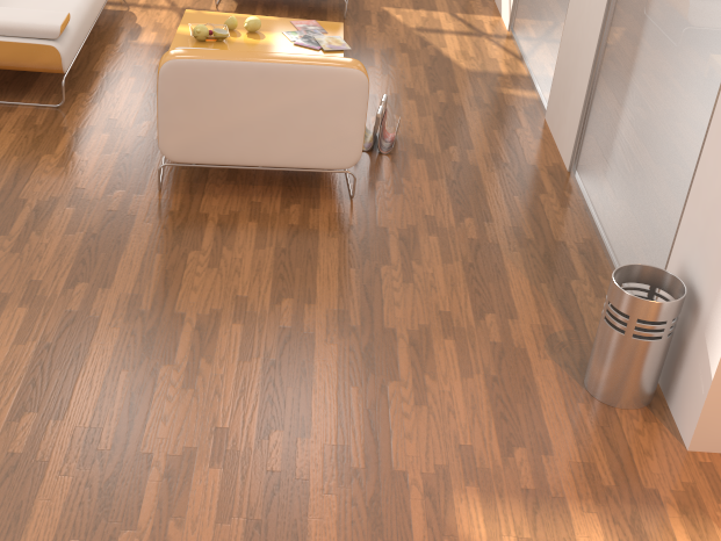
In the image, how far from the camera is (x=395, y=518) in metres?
3.06

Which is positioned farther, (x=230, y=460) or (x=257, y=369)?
(x=257, y=369)

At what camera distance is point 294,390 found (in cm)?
354

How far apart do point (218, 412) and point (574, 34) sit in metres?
3.08

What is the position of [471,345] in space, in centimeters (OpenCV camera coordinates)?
(42, 28, 388)

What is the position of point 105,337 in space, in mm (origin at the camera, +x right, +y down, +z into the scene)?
(-924, 241, 3689)

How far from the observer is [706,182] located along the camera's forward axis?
11.5 feet

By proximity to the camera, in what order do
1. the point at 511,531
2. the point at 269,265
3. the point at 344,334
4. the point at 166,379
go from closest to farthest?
the point at 511,531 < the point at 166,379 < the point at 344,334 < the point at 269,265

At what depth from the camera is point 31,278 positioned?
3.97 metres

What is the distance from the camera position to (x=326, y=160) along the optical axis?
4.65 m

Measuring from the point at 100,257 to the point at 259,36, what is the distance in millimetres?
2481

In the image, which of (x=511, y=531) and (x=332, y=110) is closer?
(x=511, y=531)

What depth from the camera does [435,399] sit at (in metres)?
3.57

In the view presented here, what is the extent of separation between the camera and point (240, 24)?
6.34m

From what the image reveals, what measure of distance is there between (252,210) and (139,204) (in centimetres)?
50

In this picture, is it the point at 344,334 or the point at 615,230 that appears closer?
the point at 344,334

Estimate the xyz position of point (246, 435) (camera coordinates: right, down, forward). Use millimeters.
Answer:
(-368, 535, 3308)

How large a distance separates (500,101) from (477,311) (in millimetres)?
2322

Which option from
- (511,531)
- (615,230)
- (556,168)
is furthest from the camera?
(556,168)

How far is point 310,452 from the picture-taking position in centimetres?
327

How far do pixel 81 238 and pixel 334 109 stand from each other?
122 centimetres

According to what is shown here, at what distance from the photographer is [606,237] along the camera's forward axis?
4.64m

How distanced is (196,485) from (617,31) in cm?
291
